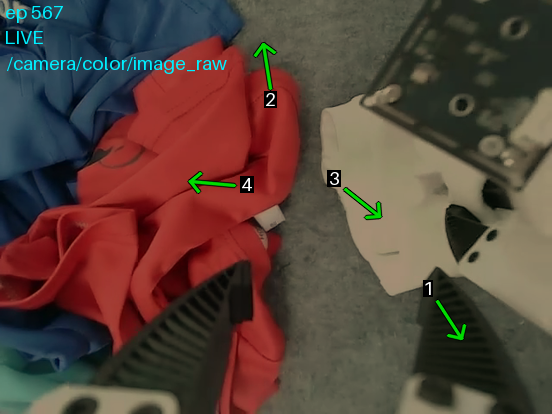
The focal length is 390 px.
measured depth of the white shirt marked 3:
22.8 cm.
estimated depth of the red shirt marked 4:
21.2 cm.
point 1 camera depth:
9.4 cm.
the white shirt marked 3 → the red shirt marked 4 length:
11.0 cm.
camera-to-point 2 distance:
25.3 cm.
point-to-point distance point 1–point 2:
21.7 cm.
